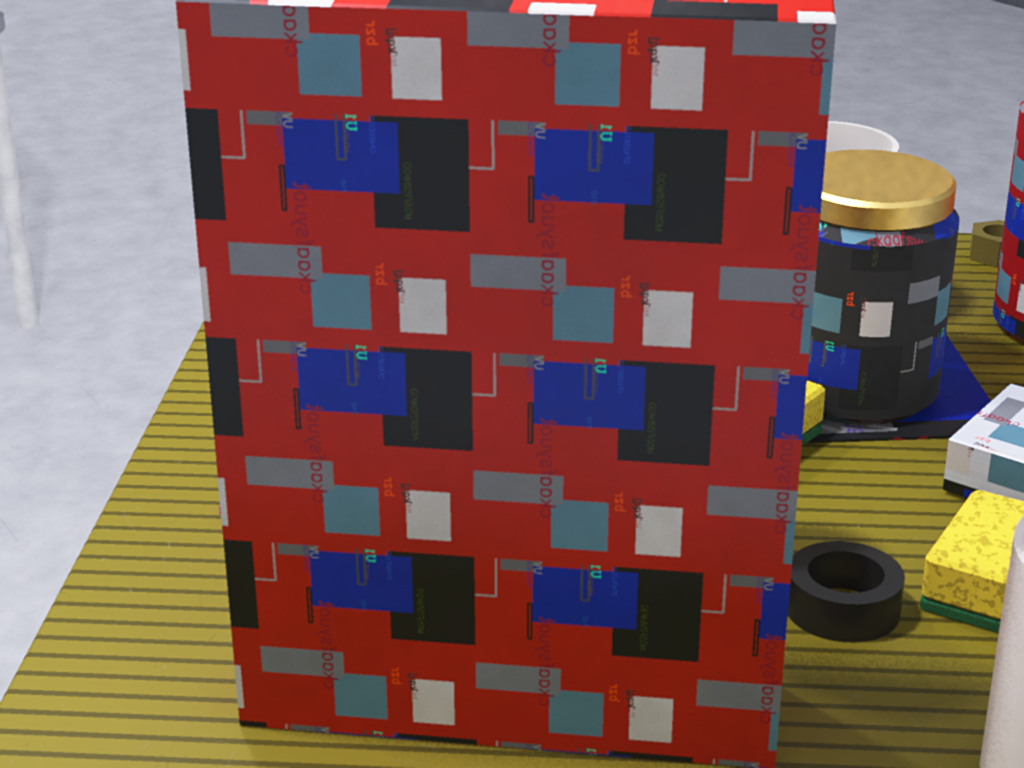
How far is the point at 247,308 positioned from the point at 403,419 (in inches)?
2.58

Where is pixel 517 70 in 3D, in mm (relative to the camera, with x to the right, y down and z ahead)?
(2, -97, 552)

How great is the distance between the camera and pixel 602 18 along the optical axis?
0.54 meters

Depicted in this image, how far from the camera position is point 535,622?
2.116 ft

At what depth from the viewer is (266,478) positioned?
0.63 meters

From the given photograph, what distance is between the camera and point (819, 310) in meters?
0.88

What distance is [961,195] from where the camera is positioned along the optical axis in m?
3.06

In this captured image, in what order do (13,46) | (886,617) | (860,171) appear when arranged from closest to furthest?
(886,617) → (860,171) → (13,46)

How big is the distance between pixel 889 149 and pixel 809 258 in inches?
16.70

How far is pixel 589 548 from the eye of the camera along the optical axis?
2.060 ft

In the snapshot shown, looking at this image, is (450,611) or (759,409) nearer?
(759,409)

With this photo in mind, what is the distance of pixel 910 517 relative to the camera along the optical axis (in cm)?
82.2

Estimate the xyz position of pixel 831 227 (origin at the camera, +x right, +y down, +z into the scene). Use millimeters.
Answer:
(154, -76, 858)

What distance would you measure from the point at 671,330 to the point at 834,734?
0.631 feet

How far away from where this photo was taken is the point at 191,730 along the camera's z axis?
26.89 inches

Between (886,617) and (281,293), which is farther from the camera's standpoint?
(886,617)

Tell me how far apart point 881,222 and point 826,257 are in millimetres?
32
